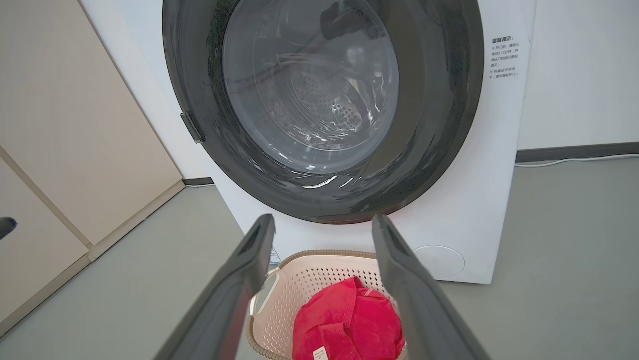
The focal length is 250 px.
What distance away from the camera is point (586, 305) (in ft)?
1.49

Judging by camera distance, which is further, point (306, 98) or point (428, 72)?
point (306, 98)

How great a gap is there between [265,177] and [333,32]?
0.939ft

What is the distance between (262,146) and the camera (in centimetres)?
50.7

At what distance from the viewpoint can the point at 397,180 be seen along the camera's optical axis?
16.58 inches

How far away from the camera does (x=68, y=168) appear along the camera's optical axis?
1204 mm

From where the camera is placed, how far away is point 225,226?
1124 mm

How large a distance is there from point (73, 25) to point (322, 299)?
1774mm

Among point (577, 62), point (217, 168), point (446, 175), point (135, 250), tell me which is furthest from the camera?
point (135, 250)

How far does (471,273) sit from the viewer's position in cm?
56.1

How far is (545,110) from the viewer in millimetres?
927

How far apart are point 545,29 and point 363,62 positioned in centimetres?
88.4

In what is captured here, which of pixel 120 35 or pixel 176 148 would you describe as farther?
pixel 176 148

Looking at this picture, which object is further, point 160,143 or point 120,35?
point 160,143

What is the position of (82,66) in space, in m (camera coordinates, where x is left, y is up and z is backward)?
(1.228, 0.684, -1.231)

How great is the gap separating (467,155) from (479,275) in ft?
1.04

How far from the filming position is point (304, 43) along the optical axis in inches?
15.72

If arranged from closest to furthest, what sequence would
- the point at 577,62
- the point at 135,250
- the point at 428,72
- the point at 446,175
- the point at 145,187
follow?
the point at 428,72, the point at 446,175, the point at 577,62, the point at 135,250, the point at 145,187

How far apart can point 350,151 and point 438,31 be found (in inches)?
8.66

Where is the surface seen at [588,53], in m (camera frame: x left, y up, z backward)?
(-0.922, 0.493, -0.782)

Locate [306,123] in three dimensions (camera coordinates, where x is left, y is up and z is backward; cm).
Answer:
(2.3, 14.5, -47.8)

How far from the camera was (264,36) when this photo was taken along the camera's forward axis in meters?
0.41

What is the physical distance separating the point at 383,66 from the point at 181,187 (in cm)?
183.6
